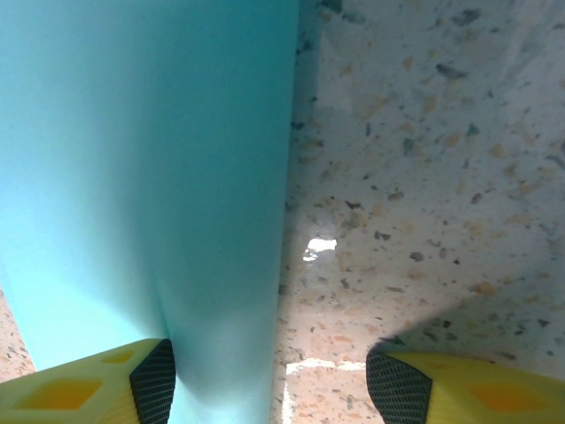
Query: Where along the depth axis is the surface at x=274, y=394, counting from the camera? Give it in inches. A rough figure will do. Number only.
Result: 4
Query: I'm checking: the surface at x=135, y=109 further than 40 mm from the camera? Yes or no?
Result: yes
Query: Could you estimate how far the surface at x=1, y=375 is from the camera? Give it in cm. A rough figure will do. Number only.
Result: 14
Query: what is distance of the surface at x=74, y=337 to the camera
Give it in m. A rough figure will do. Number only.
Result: 0.12
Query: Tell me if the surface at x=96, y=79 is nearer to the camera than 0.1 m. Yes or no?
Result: yes
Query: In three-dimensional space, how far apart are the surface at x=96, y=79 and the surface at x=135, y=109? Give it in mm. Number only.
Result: 10
